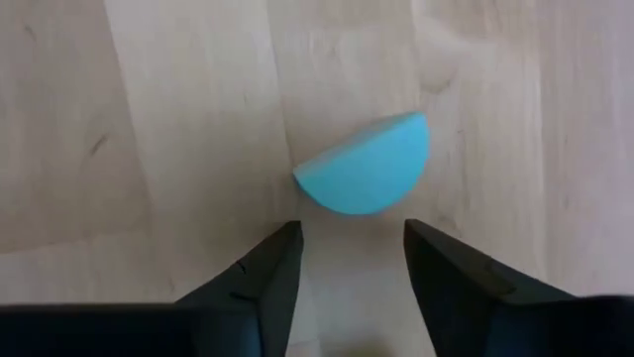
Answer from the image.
Getting the TCP in line with the cyan half-disc block seen at (366, 165) takes 0.2 inches to the right and 1.0 inches up.
